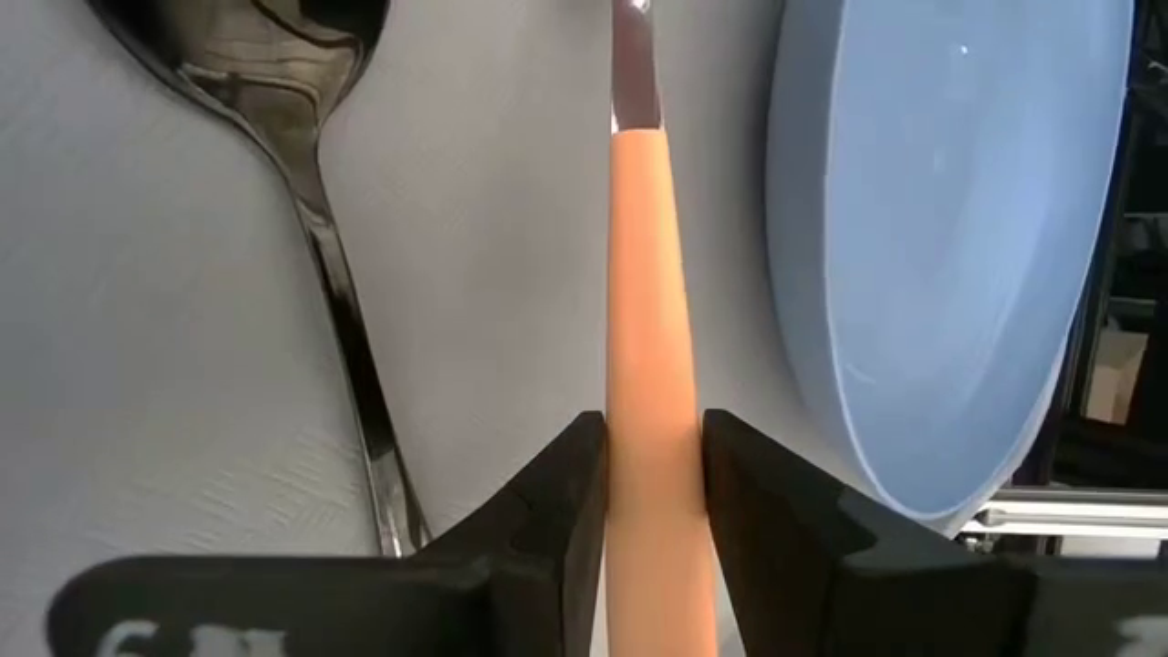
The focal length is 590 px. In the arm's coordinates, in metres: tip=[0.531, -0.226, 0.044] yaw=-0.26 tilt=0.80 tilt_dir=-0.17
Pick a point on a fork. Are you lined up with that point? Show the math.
Fork: pixel (652, 312)
Where the gripper would land, going straight down: (545, 398)
Offset right in the picture ≈ -0.006 m (as if seen from straight overhead; perspective puts the point's pixel right of the landing spot)
Offset up in the picture ≈ 0.026 m
Picture right, in the arm's axes = (cos(yaw), sin(yaw)) = (cos(-0.26), sin(-0.26)) = (0.966, -0.257)
Picture up, in the arm's axes = (-sin(yaw), cos(yaw)) = (0.257, 0.966)
Move = offset right × picture right + offset up × picture up = -0.006 × (0.966, -0.257) + 0.026 × (0.257, 0.966) = (0.001, 0.027) m
New position = tip + move = (0.531, -0.226) + (0.001, 0.027) = (0.532, -0.199) m
Distance to move = √(0.001² + 0.027²) = 0.027 m
Lined up (within 0.02 m)? 0.027 ≥ 0.02, so no
